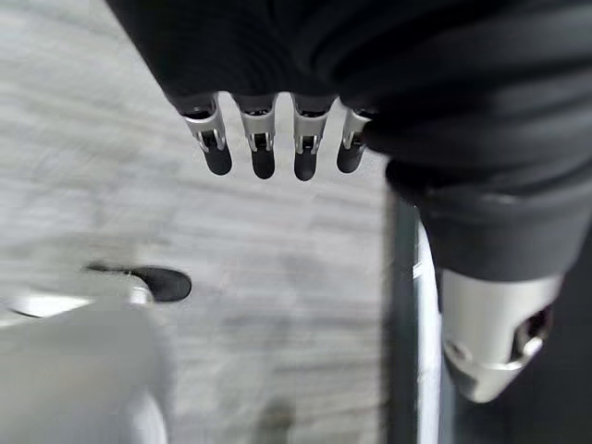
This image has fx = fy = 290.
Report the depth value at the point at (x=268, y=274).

69 centimeters

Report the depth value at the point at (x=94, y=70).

56 centimeters

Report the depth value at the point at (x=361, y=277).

81 centimeters

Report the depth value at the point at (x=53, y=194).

53 centimeters

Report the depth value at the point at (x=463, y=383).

8 centimeters

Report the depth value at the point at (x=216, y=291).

64 centimeters

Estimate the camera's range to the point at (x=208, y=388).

62 centimeters

